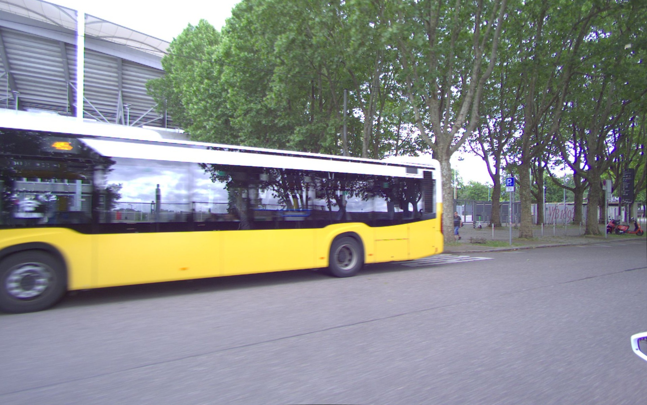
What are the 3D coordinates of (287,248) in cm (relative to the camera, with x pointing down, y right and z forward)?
(92, -83, 726)

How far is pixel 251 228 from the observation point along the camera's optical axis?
690cm

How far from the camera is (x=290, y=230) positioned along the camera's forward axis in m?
7.29

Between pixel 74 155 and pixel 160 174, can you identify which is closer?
pixel 74 155

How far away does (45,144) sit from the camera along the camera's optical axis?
534cm

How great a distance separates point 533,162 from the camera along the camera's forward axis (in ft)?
116

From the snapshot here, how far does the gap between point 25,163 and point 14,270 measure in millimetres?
2778

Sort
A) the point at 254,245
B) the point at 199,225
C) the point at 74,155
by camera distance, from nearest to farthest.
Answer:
the point at 74,155, the point at 199,225, the point at 254,245

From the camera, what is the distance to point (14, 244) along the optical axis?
5.07 metres

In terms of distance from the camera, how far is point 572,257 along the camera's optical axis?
11.1 meters

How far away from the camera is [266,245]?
702 cm

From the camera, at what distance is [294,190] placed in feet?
27.2

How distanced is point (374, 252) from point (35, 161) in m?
7.62

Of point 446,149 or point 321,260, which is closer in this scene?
point 321,260

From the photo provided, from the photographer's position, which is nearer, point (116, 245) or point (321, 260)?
point (116, 245)

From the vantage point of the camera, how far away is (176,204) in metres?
8.45

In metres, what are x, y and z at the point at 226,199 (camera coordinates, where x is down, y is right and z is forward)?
(-0.13, -2.71, 9.02)

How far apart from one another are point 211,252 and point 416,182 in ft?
19.0

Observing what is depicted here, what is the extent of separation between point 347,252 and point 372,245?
66cm

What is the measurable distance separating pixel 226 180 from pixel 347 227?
11.6 ft

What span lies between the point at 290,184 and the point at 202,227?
12.6 feet

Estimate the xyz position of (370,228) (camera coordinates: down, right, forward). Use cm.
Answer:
(58, 112, 838)

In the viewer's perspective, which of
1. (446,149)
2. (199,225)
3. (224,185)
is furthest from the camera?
(446,149)
